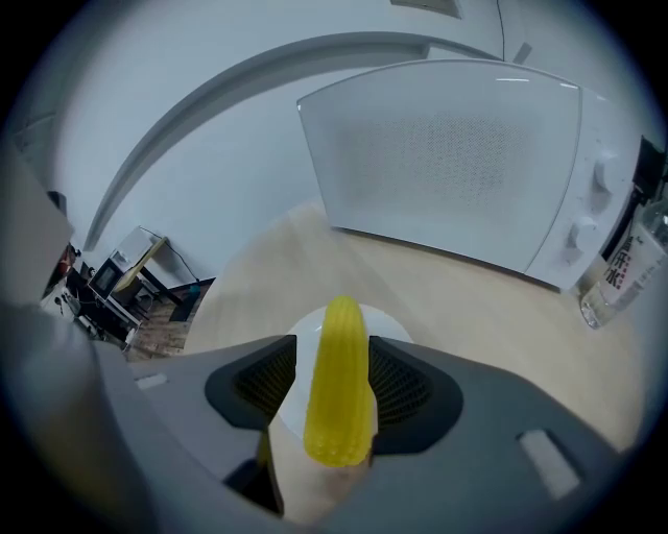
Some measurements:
**So how far away from us is pixel (x=367, y=209) in this picture?**
Around 25.2 cm

**Guess how far pixel (x=429, y=263) is from the lens.**
Around 22.2 cm

**Between pixel (x=373, y=316) and pixel (x=317, y=234), how far is it?**
Around 23.7 cm

**Is it the case that pixel (x=195, y=323) lies farther from the camera than pixel (x=373, y=316)? True or false?**
True

**How far are pixel (x=367, y=209) and pixel (x=358, y=308) from each other?**
Around 16.4 cm

**From the viewpoint of this shot, is pixel (x=317, y=234) under 70 cm away? True or false?**
True

**How far into the scene is pixel (x=358, y=308), counting from the camera?**
Around 16.9 cm

